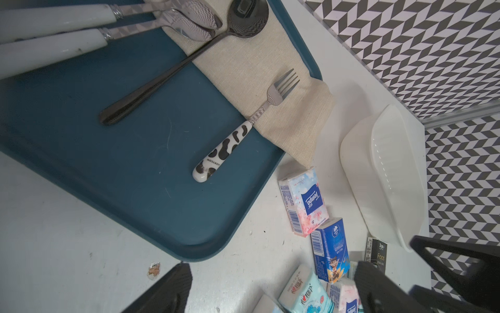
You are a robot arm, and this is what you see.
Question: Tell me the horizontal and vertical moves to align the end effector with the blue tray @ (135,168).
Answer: left 4.3 inches, then up 0.7 inches

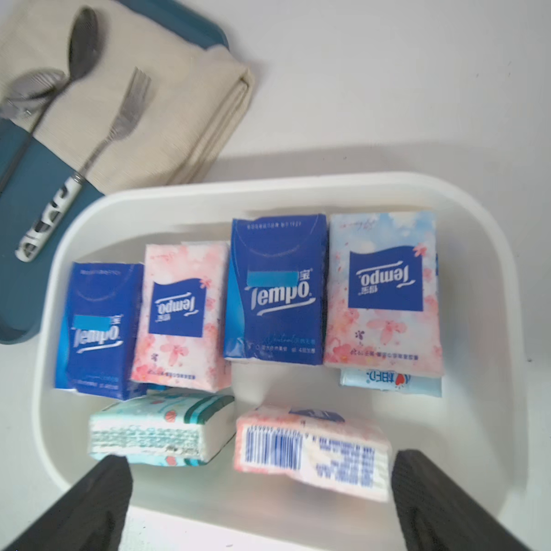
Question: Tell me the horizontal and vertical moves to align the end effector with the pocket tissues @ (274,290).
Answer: right 0.6 inches, then up 0.5 inches

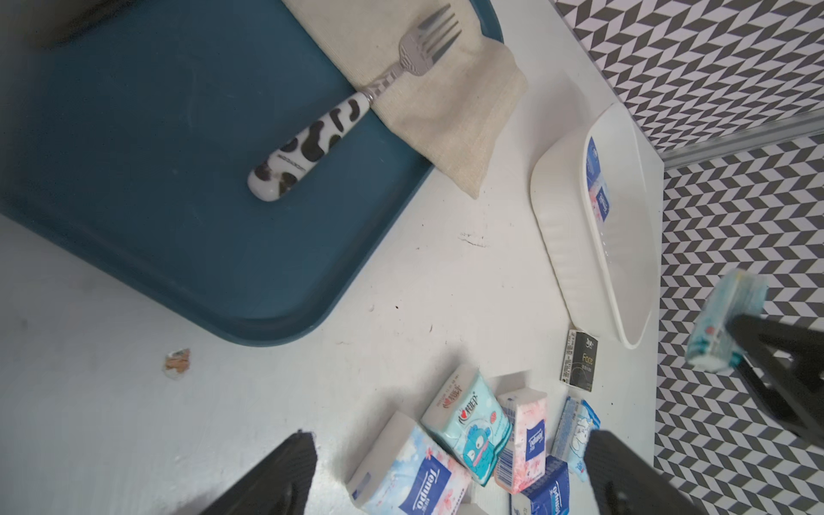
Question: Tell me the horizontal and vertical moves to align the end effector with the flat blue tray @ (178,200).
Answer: left 4.5 inches, then up 2.2 inches

